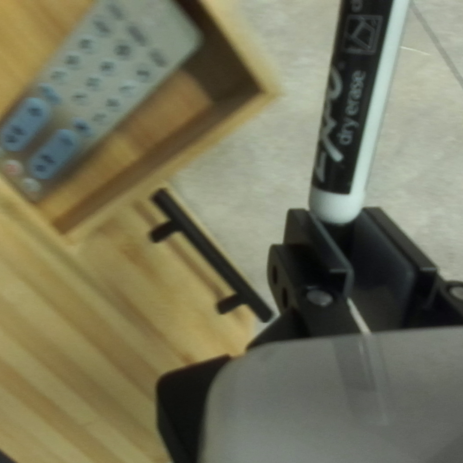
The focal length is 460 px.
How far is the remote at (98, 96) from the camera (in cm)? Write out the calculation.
Actual size ~ 4.8 cm
Edges: (56, 53), (122, 121)
Size in the image = sqrt((122 - 56)**2 + (121 - 53)**2) = 95 px
Distance from the camera = focal length * actual size / size in the image = 460 * 4.8 / 95 = 23.2 cm
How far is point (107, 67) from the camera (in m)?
0.24
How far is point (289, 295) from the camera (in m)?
0.12
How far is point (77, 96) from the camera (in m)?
0.25
